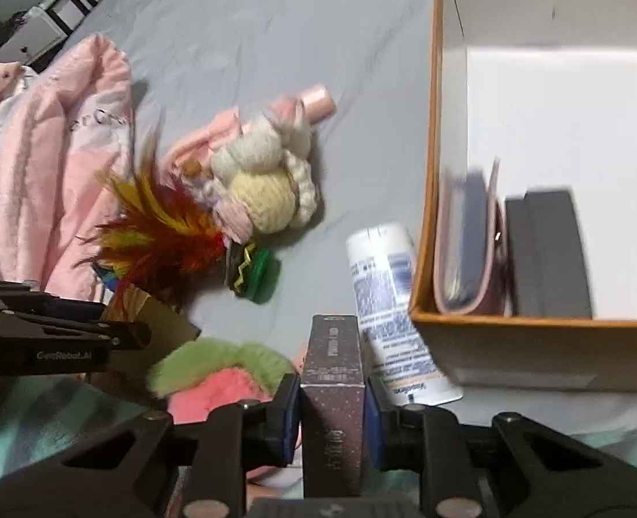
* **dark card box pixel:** [334, 384]
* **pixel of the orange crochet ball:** orange crochet ball not found
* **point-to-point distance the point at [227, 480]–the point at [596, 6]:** 37.2 cm
